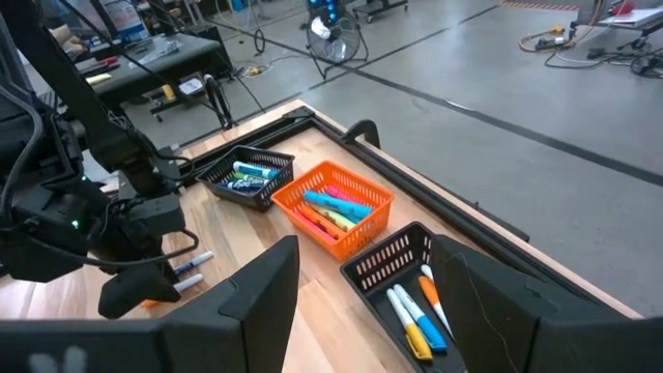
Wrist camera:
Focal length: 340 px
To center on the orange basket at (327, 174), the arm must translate left.
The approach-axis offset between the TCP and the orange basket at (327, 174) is 42.1 centimeters.
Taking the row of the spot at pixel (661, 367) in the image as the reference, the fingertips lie above it.
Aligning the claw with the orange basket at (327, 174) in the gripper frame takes 1.9 centimeters to the left and 11.6 centimeters down.
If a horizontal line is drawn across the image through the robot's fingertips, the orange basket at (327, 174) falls above it.
